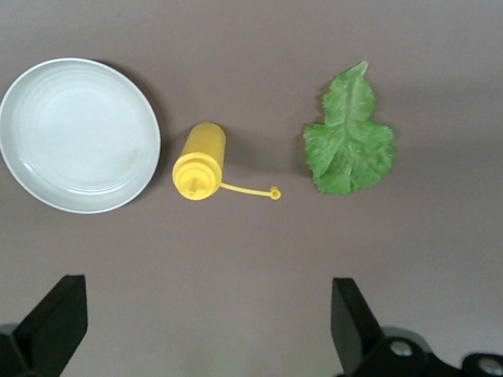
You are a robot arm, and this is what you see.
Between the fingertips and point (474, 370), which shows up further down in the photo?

point (474, 370)

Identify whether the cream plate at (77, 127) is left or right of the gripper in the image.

left

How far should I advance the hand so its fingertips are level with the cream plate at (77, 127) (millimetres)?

about 373 mm

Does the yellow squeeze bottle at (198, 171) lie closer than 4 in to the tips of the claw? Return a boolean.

false

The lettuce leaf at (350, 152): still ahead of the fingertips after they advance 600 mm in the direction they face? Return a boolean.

false

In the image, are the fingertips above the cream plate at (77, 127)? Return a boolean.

false

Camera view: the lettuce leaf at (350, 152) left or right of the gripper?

right

